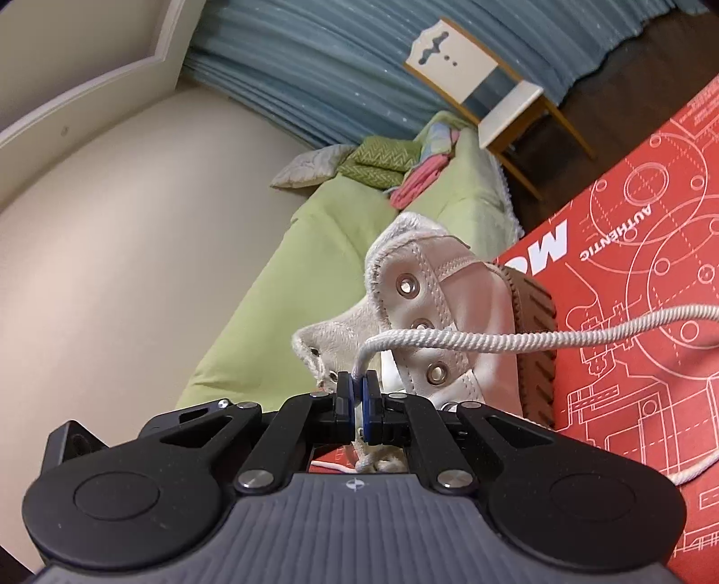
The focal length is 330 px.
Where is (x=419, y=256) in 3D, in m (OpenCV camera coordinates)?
(0.026, -0.021, 0.140)

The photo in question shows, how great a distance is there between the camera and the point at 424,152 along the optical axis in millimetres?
1751

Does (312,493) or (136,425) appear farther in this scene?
(136,425)

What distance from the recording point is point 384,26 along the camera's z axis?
62.88 inches

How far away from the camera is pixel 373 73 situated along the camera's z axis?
181.5 centimetres

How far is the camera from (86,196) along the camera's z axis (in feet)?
4.291

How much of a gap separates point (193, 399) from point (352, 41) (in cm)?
223.3

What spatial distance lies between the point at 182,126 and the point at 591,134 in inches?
99.32

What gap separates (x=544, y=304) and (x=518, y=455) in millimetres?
181

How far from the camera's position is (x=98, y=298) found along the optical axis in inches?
46.12

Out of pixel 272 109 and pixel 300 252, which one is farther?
pixel 272 109

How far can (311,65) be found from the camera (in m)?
1.915

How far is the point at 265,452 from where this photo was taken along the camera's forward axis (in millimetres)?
65

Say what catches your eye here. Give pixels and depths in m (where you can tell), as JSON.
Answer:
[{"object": "white lace", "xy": [517, 337]}, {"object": "bed", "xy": [360, 234], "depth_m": 1.657}]

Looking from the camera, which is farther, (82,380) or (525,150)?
(525,150)

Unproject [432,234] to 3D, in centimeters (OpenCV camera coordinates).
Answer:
(3.4, -3.2, 14.6)

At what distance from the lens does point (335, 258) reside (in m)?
1.498

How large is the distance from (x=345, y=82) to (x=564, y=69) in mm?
1501
